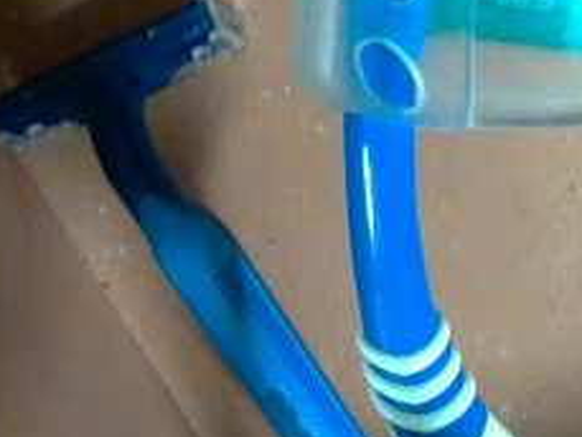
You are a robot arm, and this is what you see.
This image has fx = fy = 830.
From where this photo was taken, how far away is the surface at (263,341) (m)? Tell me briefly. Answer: About 0.156 meters.
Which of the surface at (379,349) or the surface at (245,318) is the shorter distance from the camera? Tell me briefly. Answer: Going with the surface at (379,349).
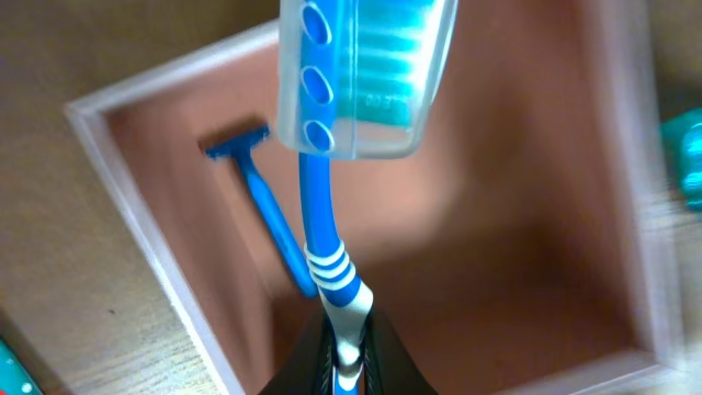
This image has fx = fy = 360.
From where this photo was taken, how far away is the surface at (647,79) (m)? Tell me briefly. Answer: About 0.221 meters.
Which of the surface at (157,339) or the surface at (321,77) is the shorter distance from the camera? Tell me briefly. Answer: Going with the surface at (321,77).
